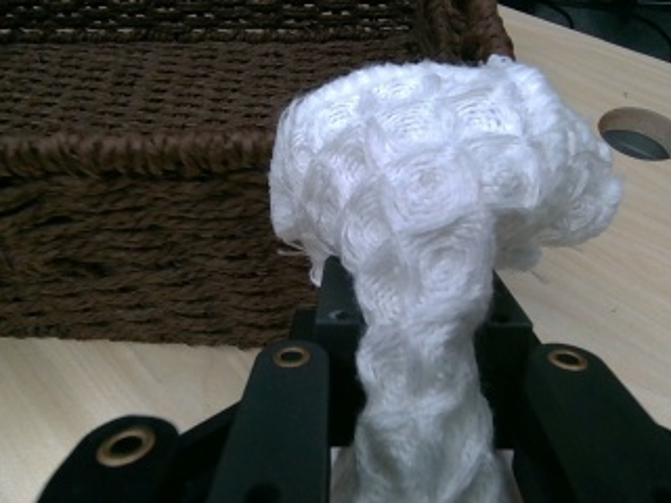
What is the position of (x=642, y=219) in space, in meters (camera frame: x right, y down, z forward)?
(0.163, -0.017, 0.233)

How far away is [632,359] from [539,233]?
6.17 inches

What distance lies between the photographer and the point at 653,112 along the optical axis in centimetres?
28.1

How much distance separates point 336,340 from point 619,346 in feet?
0.568

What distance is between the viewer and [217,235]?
0.141 metres

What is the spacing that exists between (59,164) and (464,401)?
10.6 centimetres

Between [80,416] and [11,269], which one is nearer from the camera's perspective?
[11,269]

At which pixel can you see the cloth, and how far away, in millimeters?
(439, 179), 67 millimeters

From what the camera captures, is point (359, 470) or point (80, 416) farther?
point (80, 416)

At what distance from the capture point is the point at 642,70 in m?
0.307

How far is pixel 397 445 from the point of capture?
0.069 metres

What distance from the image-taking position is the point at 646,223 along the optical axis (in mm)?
231

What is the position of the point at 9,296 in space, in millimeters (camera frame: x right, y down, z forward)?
(-130, 18, 188)

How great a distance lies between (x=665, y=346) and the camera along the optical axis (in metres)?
0.192

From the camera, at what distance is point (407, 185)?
6.8 centimetres

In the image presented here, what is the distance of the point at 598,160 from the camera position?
0.073 m

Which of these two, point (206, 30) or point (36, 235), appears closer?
point (36, 235)
